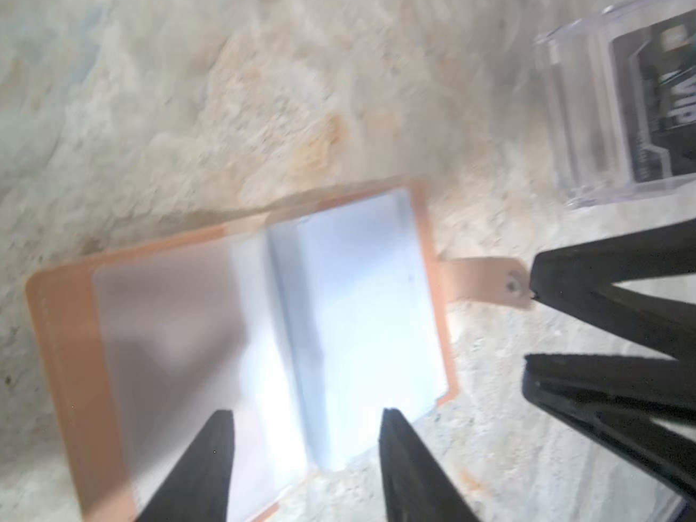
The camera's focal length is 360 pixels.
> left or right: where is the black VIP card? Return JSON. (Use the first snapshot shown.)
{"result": "right"}
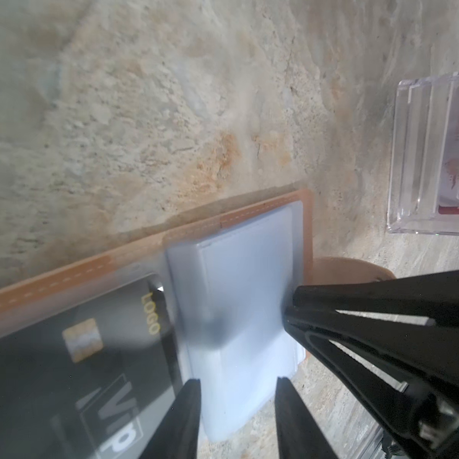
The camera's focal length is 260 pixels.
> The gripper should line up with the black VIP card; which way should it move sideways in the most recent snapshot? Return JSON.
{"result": "left"}
